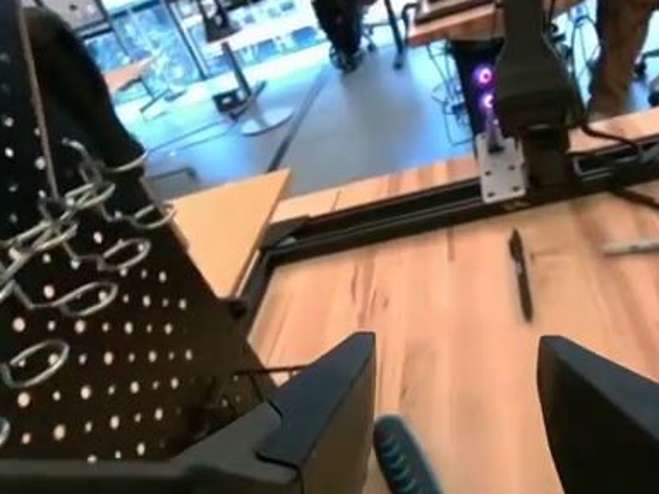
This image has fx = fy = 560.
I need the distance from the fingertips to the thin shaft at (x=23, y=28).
0.266 m

